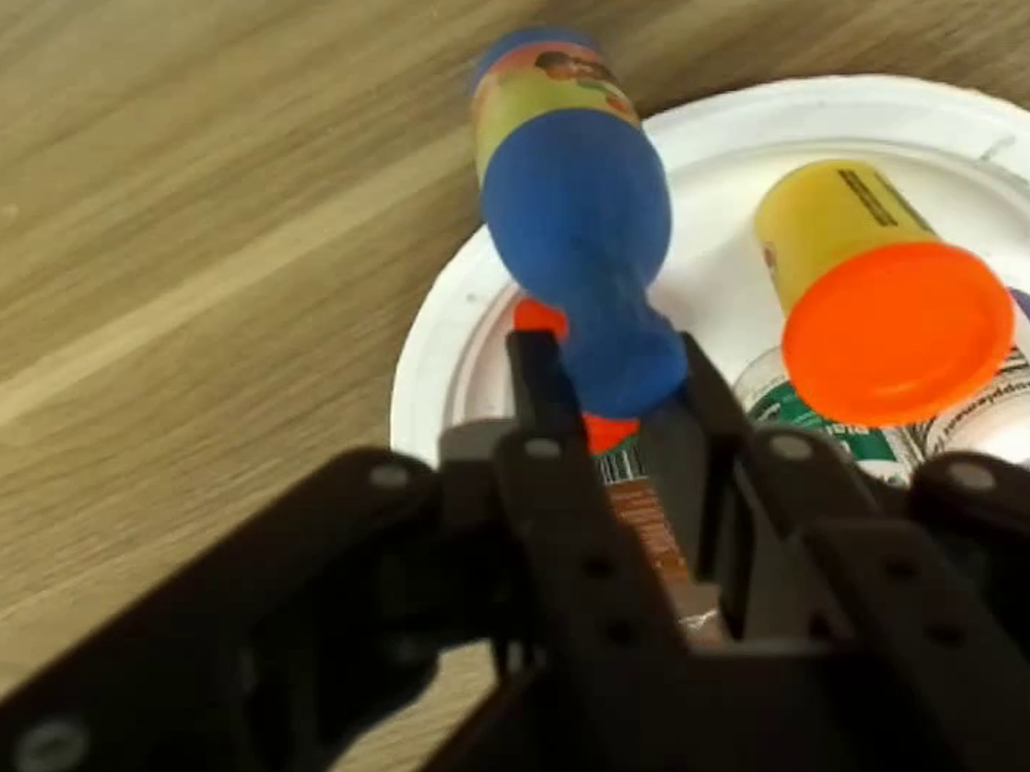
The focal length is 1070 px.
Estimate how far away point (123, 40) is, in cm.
26.9
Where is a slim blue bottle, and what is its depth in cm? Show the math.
Location: (576, 198)
Opposite edges: (504, 263), (665, 178)
Size in pixels = sqrt((665 - 504)**2 + (263 - 178)**2) = 182 px
True size ~ 3.1 cm
Depth = focal length * true size / size in pixels = 1070 * 3.1 / 182 = 18.2 cm
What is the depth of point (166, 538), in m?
0.364
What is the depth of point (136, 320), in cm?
31.5
